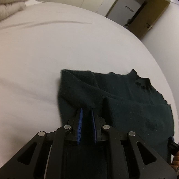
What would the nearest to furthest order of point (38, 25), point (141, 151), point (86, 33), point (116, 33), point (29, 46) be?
point (141, 151) → point (29, 46) → point (38, 25) → point (86, 33) → point (116, 33)

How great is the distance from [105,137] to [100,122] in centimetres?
2.0

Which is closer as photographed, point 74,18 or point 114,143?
point 114,143

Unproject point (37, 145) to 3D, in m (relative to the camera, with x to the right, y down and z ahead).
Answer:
(-0.041, 0.045, 0.048)

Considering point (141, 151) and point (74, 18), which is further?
point (74, 18)

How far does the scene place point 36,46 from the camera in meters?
0.10

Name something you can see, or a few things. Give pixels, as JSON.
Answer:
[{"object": "dark green knitted garment", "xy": [123, 96]}, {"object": "white bed sheet", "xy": [33, 54]}]

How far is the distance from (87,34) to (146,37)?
2335 mm

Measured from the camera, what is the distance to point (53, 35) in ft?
0.43

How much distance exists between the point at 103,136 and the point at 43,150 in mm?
54

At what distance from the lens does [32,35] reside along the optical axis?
10.9 cm

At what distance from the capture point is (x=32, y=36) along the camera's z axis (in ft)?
0.35

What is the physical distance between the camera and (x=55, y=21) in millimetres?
167

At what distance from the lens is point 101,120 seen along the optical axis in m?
0.09

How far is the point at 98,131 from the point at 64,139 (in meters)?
0.03

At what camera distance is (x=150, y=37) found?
1399 millimetres

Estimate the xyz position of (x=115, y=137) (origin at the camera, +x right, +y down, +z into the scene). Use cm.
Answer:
(2.2, 4.1, 6.3)

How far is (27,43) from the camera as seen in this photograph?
0.10 meters
